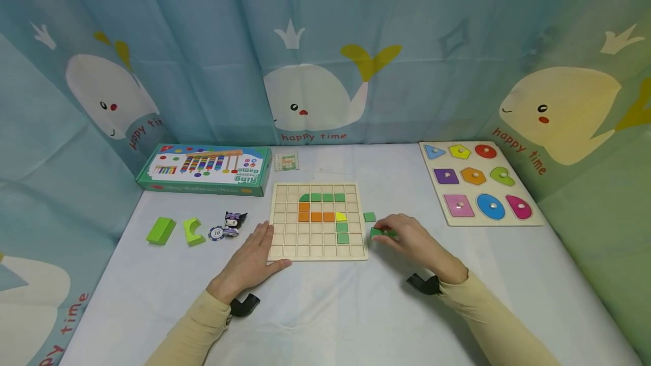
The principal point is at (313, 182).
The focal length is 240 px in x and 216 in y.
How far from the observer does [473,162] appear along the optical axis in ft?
2.23

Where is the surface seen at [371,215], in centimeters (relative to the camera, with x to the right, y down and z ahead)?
(14.1, 9.0, 58.4)

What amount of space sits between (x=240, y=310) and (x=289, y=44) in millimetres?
552

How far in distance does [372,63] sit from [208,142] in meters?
0.50

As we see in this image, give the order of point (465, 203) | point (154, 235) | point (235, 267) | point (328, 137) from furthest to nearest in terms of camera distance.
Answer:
point (328, 137)
point (465, 203)
point (154, 235)
point (235, 267)

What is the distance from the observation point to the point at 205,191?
23.98 inches

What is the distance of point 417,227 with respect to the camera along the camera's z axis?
45.1 cm

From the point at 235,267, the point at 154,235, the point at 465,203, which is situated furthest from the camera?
the point at 465,203

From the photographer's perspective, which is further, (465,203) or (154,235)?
(465,203)

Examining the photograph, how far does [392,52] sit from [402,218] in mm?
364

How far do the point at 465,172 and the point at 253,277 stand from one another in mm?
611

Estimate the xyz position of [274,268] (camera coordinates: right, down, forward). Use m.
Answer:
(-0.079, 0.193, 0.487)

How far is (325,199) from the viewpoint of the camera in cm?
61.1

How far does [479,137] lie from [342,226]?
54.4 centimetres

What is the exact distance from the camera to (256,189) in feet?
1.94

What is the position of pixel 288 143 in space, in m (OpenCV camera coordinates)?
(-0.073, -0.129, 0.716)

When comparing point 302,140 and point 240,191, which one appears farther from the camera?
point 302,140

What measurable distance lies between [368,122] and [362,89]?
0.367ft

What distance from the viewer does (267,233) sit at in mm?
541

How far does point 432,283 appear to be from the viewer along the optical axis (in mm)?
421

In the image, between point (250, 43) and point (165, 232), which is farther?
point (165, 232)

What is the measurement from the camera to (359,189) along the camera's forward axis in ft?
2.06

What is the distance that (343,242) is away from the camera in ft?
1.78
